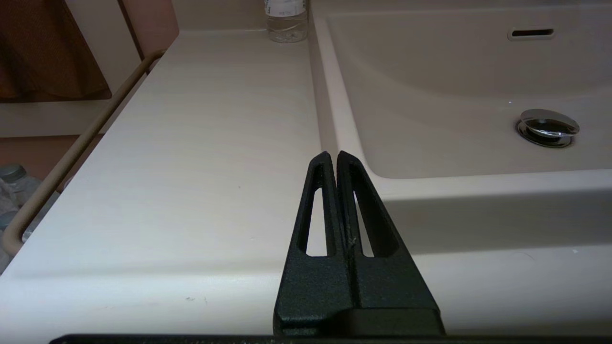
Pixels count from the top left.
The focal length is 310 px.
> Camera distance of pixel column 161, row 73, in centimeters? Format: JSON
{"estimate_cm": 41.2}
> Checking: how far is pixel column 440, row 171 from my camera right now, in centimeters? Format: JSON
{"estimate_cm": 33.3}
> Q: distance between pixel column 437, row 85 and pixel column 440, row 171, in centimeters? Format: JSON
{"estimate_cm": 18.2}
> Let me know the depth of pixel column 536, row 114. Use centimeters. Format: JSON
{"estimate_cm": 41.6}
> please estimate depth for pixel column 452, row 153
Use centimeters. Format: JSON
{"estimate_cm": 36.1}
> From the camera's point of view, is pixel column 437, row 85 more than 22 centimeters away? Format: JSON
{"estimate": true}
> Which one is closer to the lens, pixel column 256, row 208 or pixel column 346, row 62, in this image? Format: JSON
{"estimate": "pixel column 256, row 208"}
